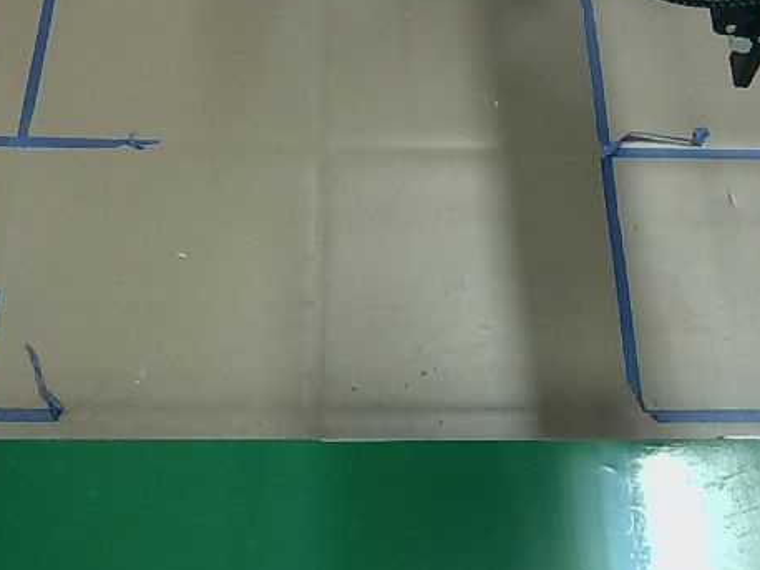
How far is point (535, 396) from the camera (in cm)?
87.1
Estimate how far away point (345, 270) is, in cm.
91.5
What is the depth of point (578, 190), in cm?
96.4
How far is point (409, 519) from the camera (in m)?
0.750
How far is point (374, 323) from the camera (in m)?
0.895
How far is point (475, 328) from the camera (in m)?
0.898
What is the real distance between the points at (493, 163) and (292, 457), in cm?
33.4
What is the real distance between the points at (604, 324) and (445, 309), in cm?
12.5
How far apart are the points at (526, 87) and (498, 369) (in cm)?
27.3
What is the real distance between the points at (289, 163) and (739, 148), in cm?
38.4
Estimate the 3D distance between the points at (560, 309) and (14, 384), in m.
0.418
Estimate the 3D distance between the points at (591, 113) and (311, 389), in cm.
34.9
